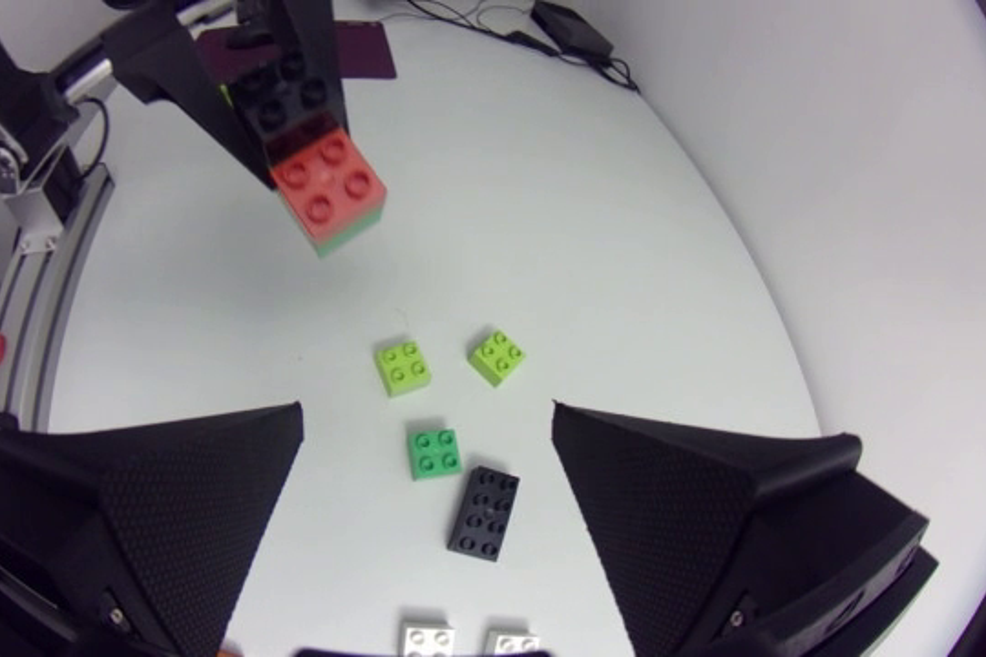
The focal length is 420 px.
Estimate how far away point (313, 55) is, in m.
0.127
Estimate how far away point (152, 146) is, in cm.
39.0
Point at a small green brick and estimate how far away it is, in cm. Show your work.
Pixel: (435, 458)
Endpoints: (409, 457), (456, 450)
Apparent size = √((456 − 409)² + (457 − 450)²) = 48 px
Physical size ≈ 3.2 cm
Distance = focal length × physical size ÷ apparent size = 420 × 3.2 ÷ 48 = 28.0 cm
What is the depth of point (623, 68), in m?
0.752
